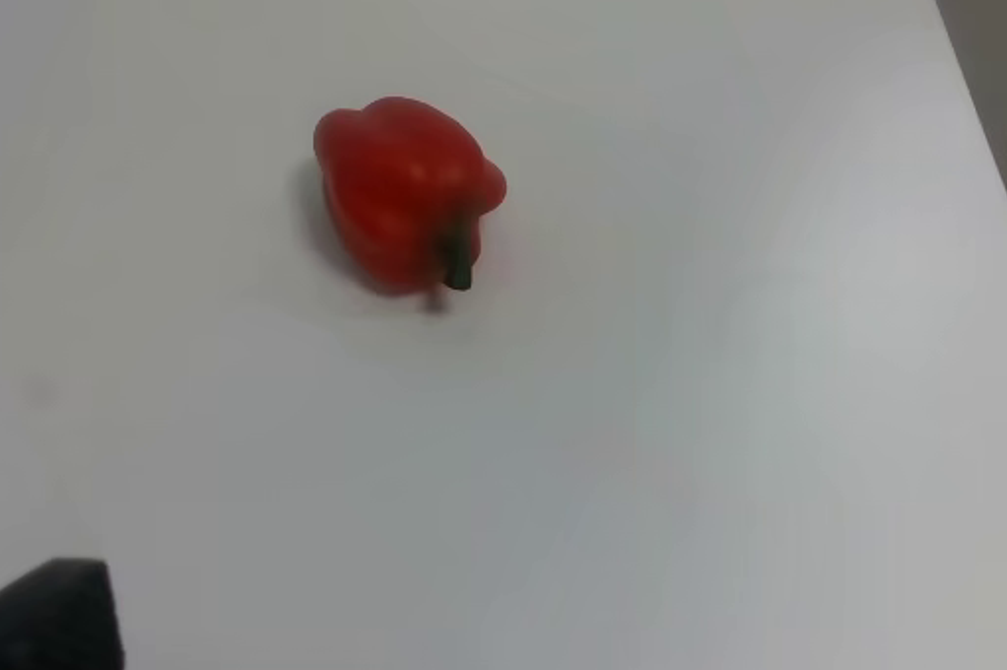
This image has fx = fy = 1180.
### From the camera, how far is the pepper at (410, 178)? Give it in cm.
40.4

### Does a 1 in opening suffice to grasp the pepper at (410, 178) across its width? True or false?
False.

